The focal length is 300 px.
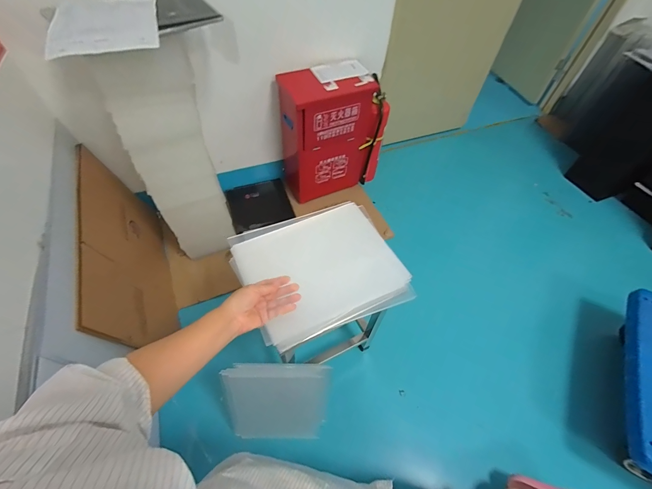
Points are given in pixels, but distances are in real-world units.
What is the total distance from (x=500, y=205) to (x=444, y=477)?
129.8 cm

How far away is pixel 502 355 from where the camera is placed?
1.255 metres

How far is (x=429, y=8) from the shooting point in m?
1.493

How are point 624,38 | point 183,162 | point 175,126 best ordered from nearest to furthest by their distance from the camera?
point 175,126
point 183,162
point 624,38

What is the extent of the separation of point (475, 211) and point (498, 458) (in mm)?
1091

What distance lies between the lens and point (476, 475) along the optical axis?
105.8 cm

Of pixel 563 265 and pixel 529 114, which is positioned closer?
pixel 563 265

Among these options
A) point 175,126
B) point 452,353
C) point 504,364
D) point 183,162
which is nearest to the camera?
point 175,126

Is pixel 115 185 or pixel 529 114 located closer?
pixel 115 185

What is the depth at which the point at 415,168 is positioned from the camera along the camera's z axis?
174.3 centimetres

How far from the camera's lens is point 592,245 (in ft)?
5.077

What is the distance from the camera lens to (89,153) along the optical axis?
1089 millimetres

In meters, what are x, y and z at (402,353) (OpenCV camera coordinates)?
(0.372, 0.532, 1.466)

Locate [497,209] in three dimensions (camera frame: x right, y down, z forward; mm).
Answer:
(923, -188, 1616)

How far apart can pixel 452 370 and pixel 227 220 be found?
46.15 inches

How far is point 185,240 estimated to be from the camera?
119.3 cm

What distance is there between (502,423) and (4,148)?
1699 millimetres

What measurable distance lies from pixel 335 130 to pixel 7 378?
1.197m

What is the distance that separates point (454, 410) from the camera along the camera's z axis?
4.089 ft

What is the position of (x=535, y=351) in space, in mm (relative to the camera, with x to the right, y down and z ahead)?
(822, 419, 1178)

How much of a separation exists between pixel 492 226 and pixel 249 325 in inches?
57.94

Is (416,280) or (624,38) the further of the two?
(624,38)

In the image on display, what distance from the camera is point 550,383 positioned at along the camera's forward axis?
3.661ft
